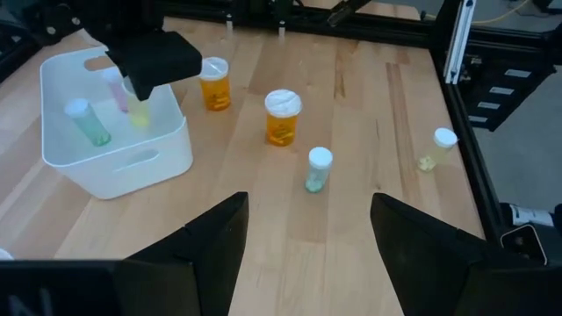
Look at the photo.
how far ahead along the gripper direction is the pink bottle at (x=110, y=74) 293 mm
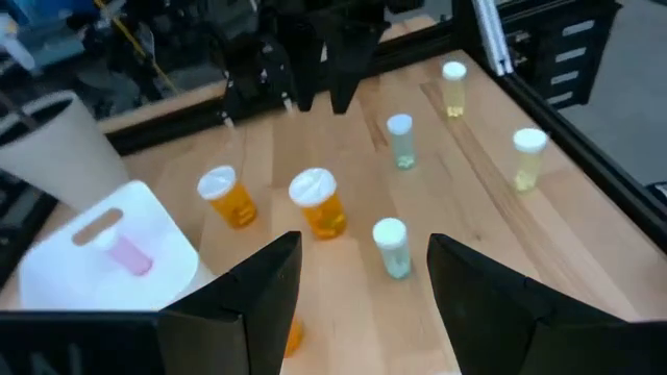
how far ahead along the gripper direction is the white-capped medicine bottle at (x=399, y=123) 271 mm
